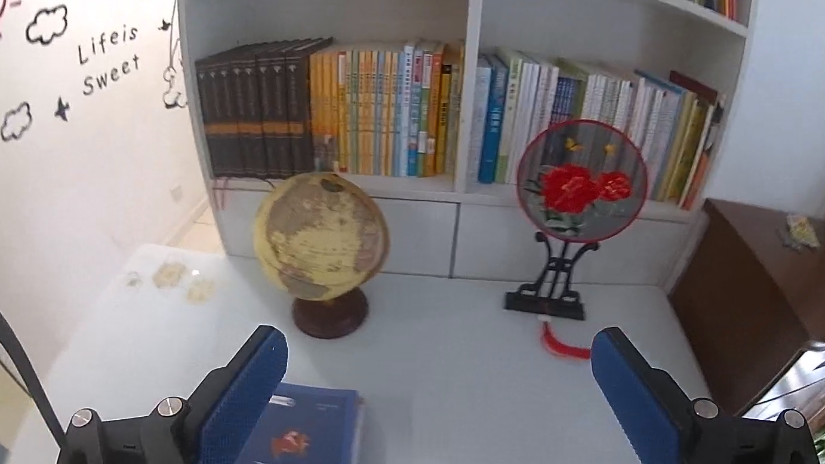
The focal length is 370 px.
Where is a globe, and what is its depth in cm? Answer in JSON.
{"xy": [322, 241], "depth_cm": 44.3}
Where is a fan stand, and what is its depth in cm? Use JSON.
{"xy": [528, 298], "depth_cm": 64.2}
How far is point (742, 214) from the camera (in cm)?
53.2
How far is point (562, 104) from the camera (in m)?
0.56
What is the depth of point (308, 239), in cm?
43.6
